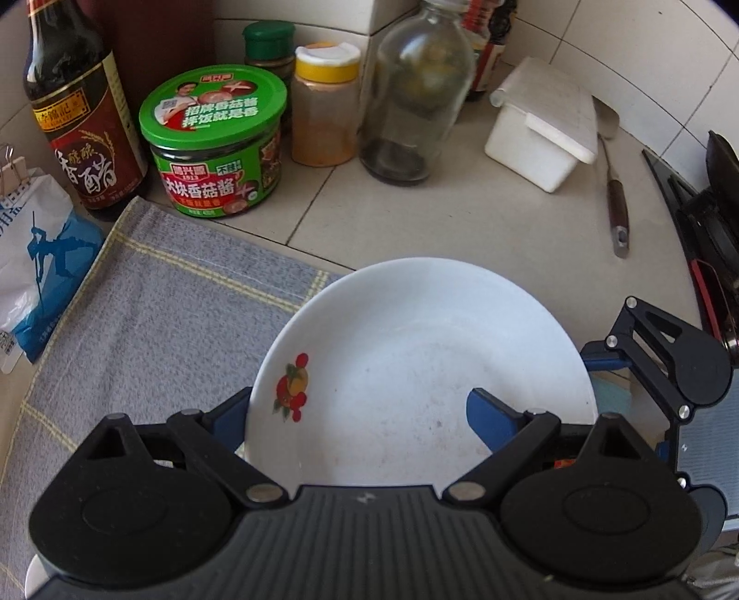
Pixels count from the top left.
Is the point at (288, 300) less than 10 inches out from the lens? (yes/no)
Yes

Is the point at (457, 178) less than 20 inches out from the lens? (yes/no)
Yes

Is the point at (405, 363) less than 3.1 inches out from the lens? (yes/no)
No

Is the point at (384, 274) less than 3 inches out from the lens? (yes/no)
No

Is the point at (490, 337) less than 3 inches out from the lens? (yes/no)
No

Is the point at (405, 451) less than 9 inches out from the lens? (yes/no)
Yes

